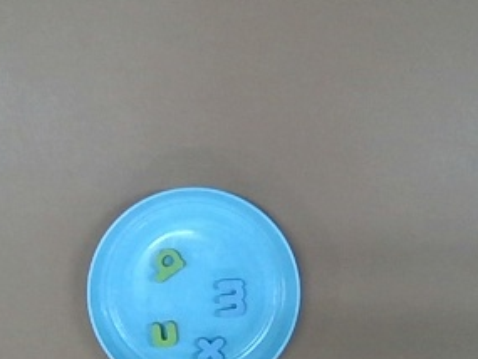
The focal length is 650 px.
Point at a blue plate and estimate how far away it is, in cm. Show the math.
Location: (193, 282)
Endpoints: (88, 292), (299, 292)
Size in pixels = 299 - 88 = 211 px
Actual size ≈ 19.9 cm
Depth = focal length · actual size / size in pixels = 650 · 19.9 / 211 = 61.3 cm
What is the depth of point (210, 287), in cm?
62.9
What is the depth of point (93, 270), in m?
0.61
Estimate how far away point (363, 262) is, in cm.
63.5
